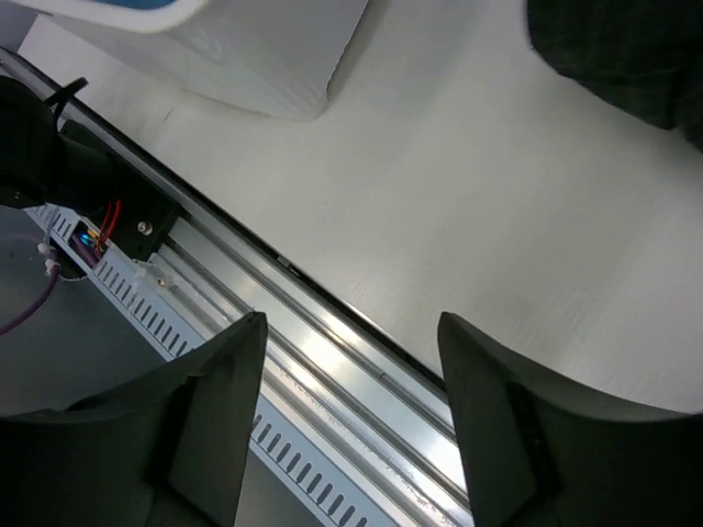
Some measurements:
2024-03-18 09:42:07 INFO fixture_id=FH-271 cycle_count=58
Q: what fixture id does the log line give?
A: the fixture id is FH-271.
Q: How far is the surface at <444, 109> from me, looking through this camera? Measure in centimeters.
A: about 32.5 cm
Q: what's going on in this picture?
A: it's a gripper's view down over a pale work surface edged with metal rails, with a white container at the top, dark fabric in the upper right corner and some wiring on the left.
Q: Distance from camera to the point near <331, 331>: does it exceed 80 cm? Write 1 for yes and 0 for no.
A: 0
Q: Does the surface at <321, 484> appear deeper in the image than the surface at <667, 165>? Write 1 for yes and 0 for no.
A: 1
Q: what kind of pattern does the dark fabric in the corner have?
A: it has a faint checked or plaid pattern.
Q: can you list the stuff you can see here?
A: there are two dark gripper fingers, a white container, some dark fabric, silvery rails, a slotted grey strip, some coloured wires and a black device on a pale surface.
